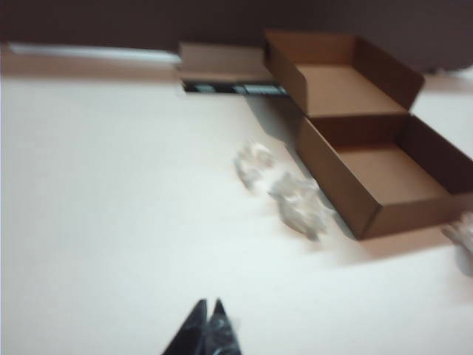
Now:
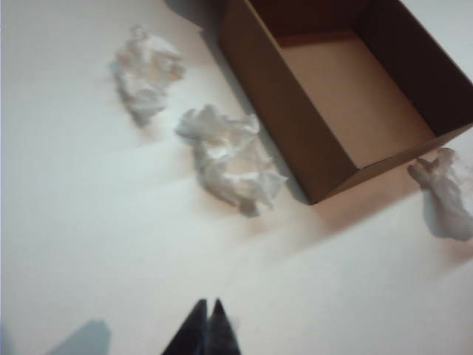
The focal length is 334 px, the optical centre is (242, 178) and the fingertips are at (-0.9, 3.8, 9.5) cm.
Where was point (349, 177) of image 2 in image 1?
[376, 212]
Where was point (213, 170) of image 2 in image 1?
[289, 207]
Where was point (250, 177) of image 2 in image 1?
[312, 212]
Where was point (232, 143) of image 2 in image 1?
[301, 195]
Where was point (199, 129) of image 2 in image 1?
[282, 189]
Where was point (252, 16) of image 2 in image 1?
[314, 131]
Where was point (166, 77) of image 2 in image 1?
[264, 164]
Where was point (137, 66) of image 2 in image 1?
[248, 158]
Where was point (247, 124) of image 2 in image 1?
[310, 184]
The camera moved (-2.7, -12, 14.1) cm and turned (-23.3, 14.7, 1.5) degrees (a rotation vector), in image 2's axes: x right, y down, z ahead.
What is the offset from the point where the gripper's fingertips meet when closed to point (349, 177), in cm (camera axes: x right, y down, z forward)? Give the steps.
Match in image 1: (376, 212)
Lens distortion: small
Corrected for the turn = (376, 212) rotated by (23.3, -14.7, -1.5) degrees = (286, 72)
Shift in y = 72 - 177 = -105 px
Pixels from centre = 72 - 178 = -106 px
Depth = (focal length × move down - pixels from centre × move ahead) / shift = (334 × (-12) - (-106) × 14.1) / (-105) = (-4008 - (-1494.6)) / (-105) = -2513.4 / (-105) = 23.9 cm
Right of the camera = (x - centre x) × depth / focal length = (349 - 242) × 23.9 / 334 = 7.7 cm
Down from the camera = (y - centre y) × depth / focal length = (177 - 178) × 23.9 / 334 = -0.1 cm
From the fingertips = (right, down, depth) - fingertips = (7.7, -0.1, 23.9) - (-0.9, 3.8, 9.5) = (8.6, -3.9, 14.4) cm
Would closing now pinch that exact spot? no
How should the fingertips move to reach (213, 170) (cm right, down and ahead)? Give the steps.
Match in image 1: (289, 207)
Lens distortion: small
Corrected for the turn = (289, 207) rotated by (23.3, -14.7, -1.5) degrees = (201, 66)
Shift in y = 66 - 170 = -104 px
Pixels from centre = 66 - 178 = -112 px
Depth = (focal length × move down - pixels from centre × move ahead) / shift = (334 × (-12) - (-112) × 14.1) / (-104) = (-4008 - (-1579.2)) / (-104) = -2428.8 / (-104) = 23.4 cm
Right of the camera = (x - centre x) × depth / focal length = (213 - 242) × 23.4 / 334 = -2.0 cm
Down from the camera = (y - centre y) × depth / focal length = (170 - 178) × 23.4 / 334 = -0.6 cm
From the fingertips = (right, down, depth) - fingertips = (-2.0, -0.6, 23.4) - (-0.9, 3.8, 9.5) = (-1.1, -4.4, 13.9) cm
Would closing now pinch that exact spot? no
